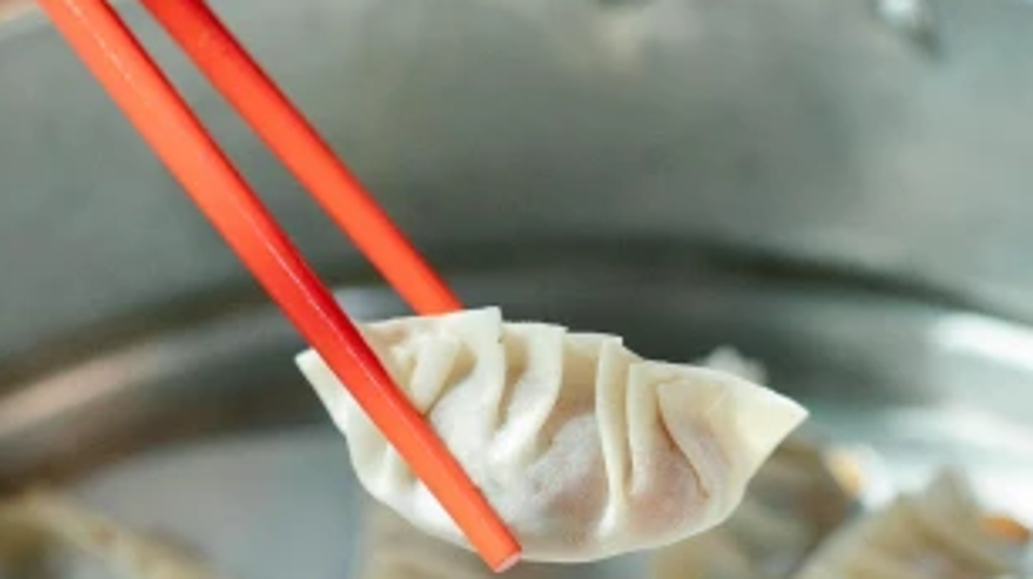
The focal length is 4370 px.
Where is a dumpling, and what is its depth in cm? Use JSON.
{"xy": [563, 435], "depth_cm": 72.5}
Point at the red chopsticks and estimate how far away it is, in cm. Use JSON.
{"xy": [119, 62], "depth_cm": 73.6}
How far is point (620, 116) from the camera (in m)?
0.913
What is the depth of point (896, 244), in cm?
90.9
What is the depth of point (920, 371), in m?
0.898
